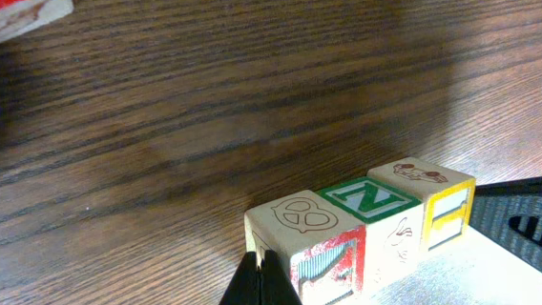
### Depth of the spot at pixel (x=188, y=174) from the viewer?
Around 10 centimeters

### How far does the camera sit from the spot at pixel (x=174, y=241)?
Around 10 centimeters

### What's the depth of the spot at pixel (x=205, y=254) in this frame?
Around 11 centimeters

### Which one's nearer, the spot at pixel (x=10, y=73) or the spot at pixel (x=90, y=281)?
The spot at pixel (x=10, y=73)

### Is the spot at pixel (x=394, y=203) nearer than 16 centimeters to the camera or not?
Yep

